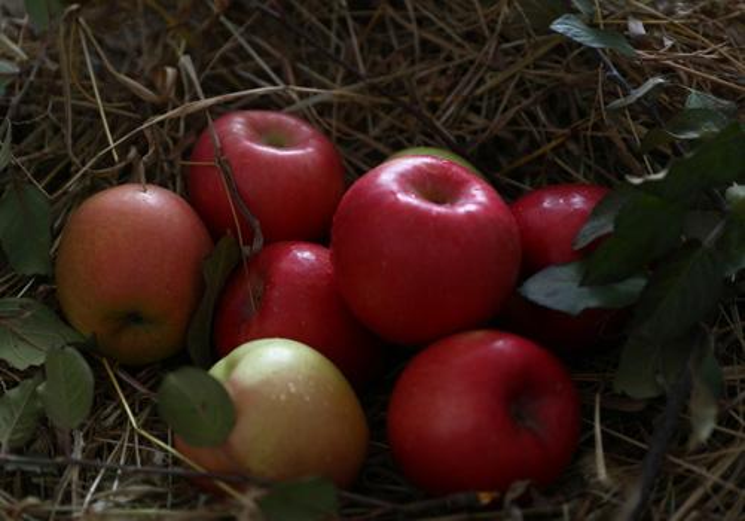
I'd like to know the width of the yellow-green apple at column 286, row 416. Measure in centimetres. Side to side, the width of the yellow-green apple at column 286, row 416 is about 6.5 cm.
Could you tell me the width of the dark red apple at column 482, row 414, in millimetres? Edge to edge, the dark red apple at column 482, row 414 spans 73 mm.
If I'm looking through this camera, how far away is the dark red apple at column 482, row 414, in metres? The camera sees the dark red apple at column 482, row 414 at a depth of 0.562 m.
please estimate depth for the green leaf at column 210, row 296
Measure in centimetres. The depth of the green leaf at column 210, row 296 is 64.6 cm.
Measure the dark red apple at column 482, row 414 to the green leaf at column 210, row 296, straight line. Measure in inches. The Euclidean distance from the dark red apple at column 482, row 414 to the green leaf at column 210, row 296 measures 5.7 in.
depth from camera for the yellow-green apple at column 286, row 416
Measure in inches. The yellow-green apple at column 286, row 416 appears at a camera distance of 22.3 in.
